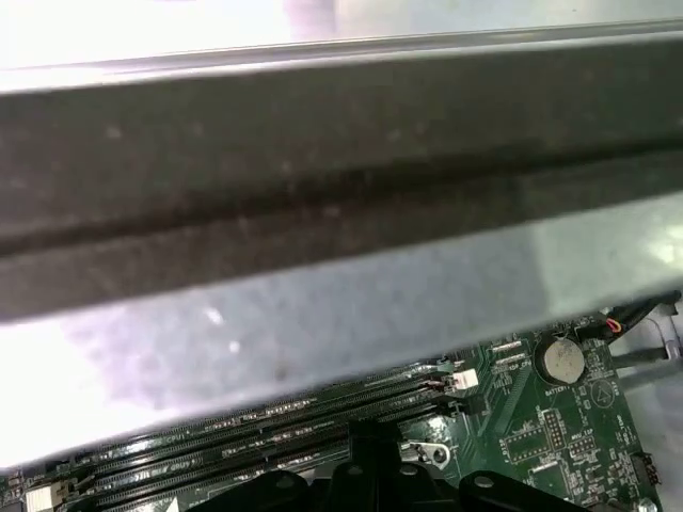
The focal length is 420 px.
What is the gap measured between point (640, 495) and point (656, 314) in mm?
95

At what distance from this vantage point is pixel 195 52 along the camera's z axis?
0.211 meters

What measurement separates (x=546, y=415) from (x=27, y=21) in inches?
11.80

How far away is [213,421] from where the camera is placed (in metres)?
0.157

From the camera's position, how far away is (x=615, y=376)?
195 mm

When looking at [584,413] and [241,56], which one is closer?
[584,413]

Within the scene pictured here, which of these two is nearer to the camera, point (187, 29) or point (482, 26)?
point (187, 29)

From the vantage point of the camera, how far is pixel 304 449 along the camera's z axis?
0.528 ft

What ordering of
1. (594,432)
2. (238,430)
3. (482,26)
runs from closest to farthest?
1. (238,430)
2. (594,432)
3. (482,26)

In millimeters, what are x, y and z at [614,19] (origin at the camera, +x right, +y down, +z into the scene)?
(178, -158, 273)

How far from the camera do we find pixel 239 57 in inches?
8.58

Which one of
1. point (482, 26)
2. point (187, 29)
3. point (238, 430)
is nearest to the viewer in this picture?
point (238, 430)

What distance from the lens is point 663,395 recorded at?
0.214 meters

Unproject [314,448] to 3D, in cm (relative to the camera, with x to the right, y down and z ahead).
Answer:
(-1.1, 7.2, 16.2)

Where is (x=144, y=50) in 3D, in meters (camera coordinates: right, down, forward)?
(-0.098, -0.105, 0.207)

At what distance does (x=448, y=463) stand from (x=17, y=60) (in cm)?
26.2

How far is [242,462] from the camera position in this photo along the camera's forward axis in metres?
0.156

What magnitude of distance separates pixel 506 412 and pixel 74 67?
254 millimetres

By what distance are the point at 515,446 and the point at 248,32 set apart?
0.238 m

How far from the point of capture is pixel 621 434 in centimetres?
18.9

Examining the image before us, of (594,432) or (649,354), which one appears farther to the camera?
(649,354)

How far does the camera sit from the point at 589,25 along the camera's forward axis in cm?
26.8

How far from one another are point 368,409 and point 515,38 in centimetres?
23.3
